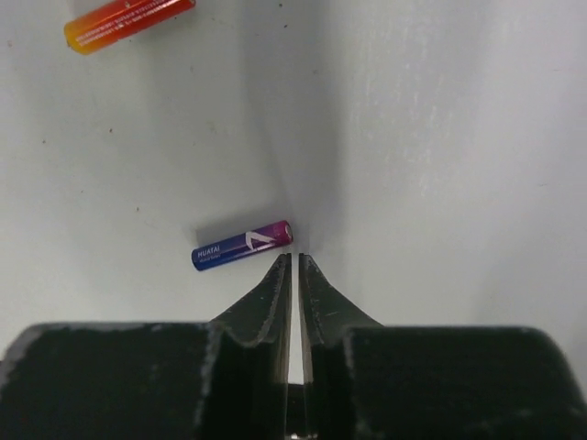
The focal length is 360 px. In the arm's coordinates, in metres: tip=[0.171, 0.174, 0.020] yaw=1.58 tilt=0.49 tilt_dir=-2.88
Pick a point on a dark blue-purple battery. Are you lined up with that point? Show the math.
Dark blue-purple battery: at (273, 236)
Where the gripper would land: (297, 253)
Gap right in the picture ~ -0.008 m
Gap up in the picture ~ 0.012 m
Picture right, in the arm's axes = (cos(yaw), sin(yaw)) = (cos(1.58), sin(1.58)) = (-0.009, 1.000)
Picture up, in the arm's axes = (-sin(yaw), cos(yaw)) = (-1.000, -0.009)
Move = gap right * picture right + gap up * picture up = -0.008 * (-0.009, 1.000) + 0.012 * (-1.000, -0.009) = (-0.012, -0.008) m
New position = tip + move = (0.171, 0.174) + (-0.012, -0.008) = (0.159, 0.166) m
Length of the move = sqrt((-0.012)**2 + (-0.008)**2) = 0.014 m
Lined up (within 0.02 m)? 0.014 < 0.02, so yes
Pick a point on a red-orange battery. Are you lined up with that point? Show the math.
Red-orange battery: at (119, 18)
Where the gripper would land: (297, 253)
Gap right in the picture ~ -0.054 m
Gap up in the picture ~ 0.090 m
Picture right, in the arm's axes = (cos(yaw), sin(yaw)) = (cos(1.58), sin(1.58)) = (-0.009, 1.000)
Picture up, in the arm's axes = (-sin(yaw), cos(yaw)) = (-1.000, -0.009)
Move = gap right * picture right + gap up * picture up = -0.054 * (-0.009, 1.000) + 0.090 * (-1.000, -0.009) = (-0.090, -0.055) m
New position = tip + move = (0.171, 0.174) + (-0.090, -0.055) = (0.081, 0.119) m
Length of the move = sqrt((-0.090)**2 + (-0.055)**2) = 0.105 m
Lined up (within 0.02 m)? 0.105 >= 0.02, so no
